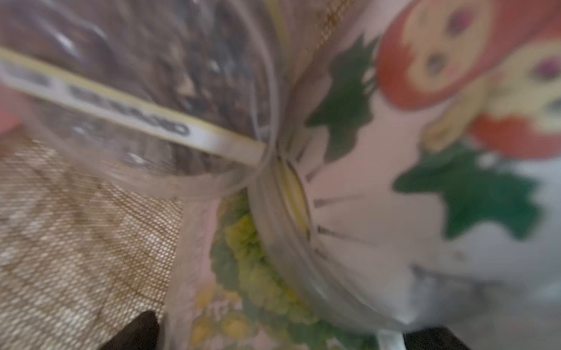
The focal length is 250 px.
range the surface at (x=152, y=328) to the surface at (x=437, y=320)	88 millimeters
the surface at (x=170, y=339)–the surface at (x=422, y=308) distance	76 millimeters
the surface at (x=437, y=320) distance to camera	68 millimeters
